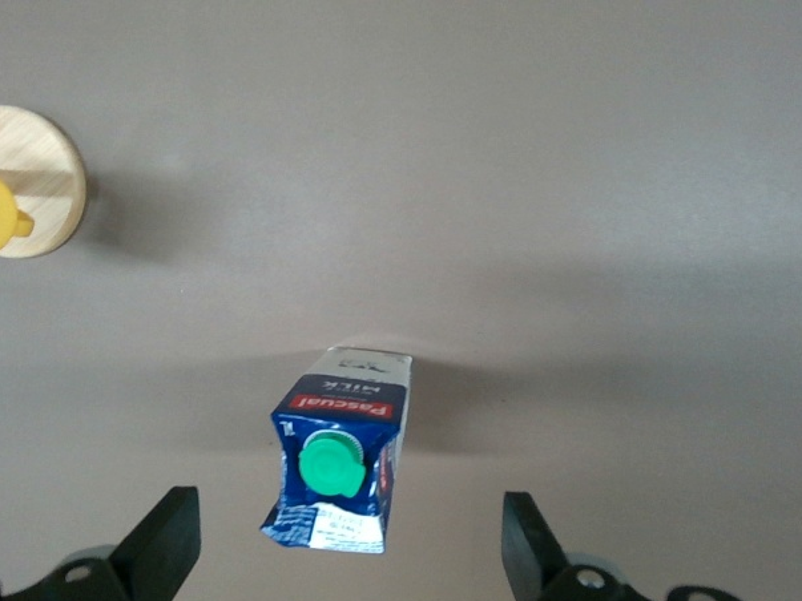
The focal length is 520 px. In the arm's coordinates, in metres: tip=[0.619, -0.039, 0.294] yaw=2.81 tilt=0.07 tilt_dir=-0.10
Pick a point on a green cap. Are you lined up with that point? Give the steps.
Green cap: pixel (338, 452)
Spot straight below the gripper: (382, 410)
Error right in the image ≈ -0.021 m
Error up in the image ≈ -0.013 m
Image right, in the arm's axes = (cos(yaw), sin(yaw)) = (cos(2.81), sin(2.81)) = (-0.946, 0.326)
Image up, in the arm's axes = (-sin(yaw), cos(yaw)) = (-0.326, -0.946)
Move = error right × image right + error up × image up = -0.021 × (-0.946, 0.326) + (-0.013) × (-0.326, -0.946) = (0.024, 0.005) m
New position = tip + move = (0.619, -0.039) + (0.024, 0.005) = (0.643, -0.034) m
Distance to move = √(0.024² + 0.005²) = 0.025 m
Lined up (within 0.02 m)? 0.025 ≥ 0.02, so no
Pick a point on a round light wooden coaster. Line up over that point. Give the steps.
Round light wooden coaster: pixel (51, 188)
Spot straight below the gripper: (382, 410)
Error right in the image ≈ -0.299 m
Error up in the image ≈ 0.158 m
Image right, in the arm's axes = (cos(yaw), sin(yaw)) = (cos(2.81), sin(2.81)) = (-0.946, 0.326)
Image up, in the arm's axes = (-sin(yaw), cos(yaw)) = (-0.326, -0.946)
Move = error right × image right + error up × image up = -0.299 × (-0.946, 0.326) + 0.158 × (-0.326, -0.946) = (0.231, -0.247) m
New position = tip + move = (0.619, -0.039) + (0.231, -0.247) = (0.850, -0.286) m
Distance to move = √(0.231² + (-0.247)²) = 0.338 m
Lined up to begin with (within 0.02 m)? 0.338 ≥ 0.02, so no
